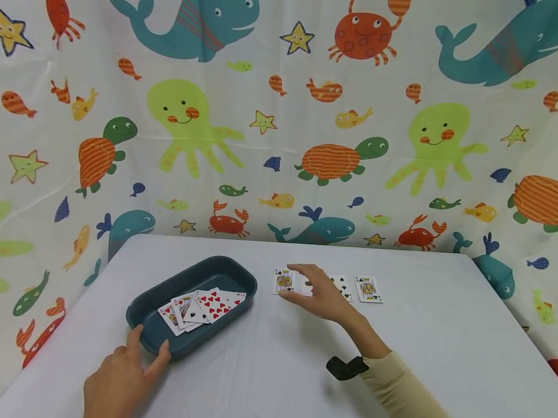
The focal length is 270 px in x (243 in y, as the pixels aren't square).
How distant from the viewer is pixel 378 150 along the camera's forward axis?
26.11 inches

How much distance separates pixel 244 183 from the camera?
76.5 cm

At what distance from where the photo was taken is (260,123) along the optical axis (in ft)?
2.11

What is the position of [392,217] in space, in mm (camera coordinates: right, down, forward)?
(341, 29, 803)

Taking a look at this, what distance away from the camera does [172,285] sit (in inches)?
24.35

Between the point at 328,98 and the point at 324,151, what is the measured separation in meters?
0.13

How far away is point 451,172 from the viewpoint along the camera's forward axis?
69.7 cm

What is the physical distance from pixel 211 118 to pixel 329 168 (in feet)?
1.07

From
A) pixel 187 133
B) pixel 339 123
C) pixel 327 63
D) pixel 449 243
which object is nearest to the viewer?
pixel 327 63

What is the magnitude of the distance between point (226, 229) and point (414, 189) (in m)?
0.58

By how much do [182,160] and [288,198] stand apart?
1.004 ft

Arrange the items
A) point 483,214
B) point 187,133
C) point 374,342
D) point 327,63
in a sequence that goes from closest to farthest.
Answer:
point 374,342 → point 327,63 → point 187,133 → point 483,214

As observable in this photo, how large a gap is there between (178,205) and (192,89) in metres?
0.36

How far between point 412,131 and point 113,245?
2.790 ft

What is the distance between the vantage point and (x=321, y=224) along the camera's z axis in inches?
32.74

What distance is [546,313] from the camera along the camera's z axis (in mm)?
570

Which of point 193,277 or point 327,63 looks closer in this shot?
point 327,63

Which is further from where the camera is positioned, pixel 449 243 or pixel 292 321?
pixel 449 243

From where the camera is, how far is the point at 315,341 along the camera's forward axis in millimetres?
556

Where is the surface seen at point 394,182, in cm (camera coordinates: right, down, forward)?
(30.9, -7.9, 71.8)

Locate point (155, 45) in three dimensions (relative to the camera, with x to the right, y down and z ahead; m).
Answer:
(-0.255, -0.377, 0.577)

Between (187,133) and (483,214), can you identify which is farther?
(483,214)

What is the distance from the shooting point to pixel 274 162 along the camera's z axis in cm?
70.7
